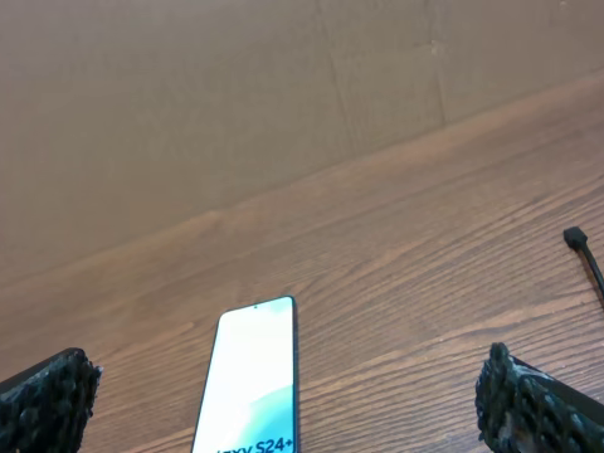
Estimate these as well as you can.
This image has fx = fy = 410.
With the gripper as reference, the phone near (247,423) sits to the left.
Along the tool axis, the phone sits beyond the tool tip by 4.8in.
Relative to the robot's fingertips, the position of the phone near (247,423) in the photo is lower.
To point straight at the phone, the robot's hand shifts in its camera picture down.
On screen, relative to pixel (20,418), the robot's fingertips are higher.
